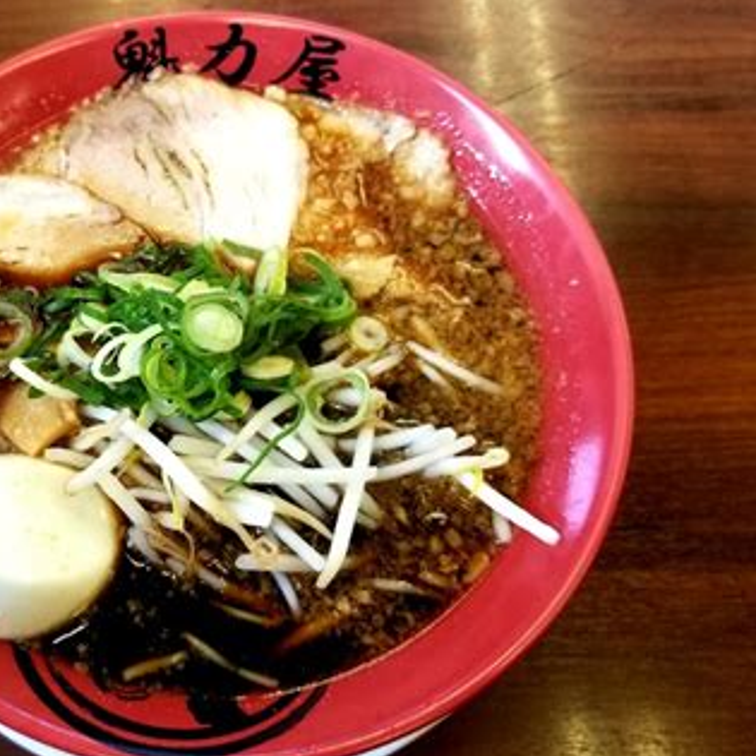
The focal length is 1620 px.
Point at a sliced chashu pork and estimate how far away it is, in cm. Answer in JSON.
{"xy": [190, 159], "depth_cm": 43.3}
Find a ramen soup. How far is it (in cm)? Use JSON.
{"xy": [231, 373], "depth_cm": 38.2}
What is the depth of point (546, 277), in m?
0.408
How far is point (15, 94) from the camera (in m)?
0.427
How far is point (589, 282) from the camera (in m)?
0.392
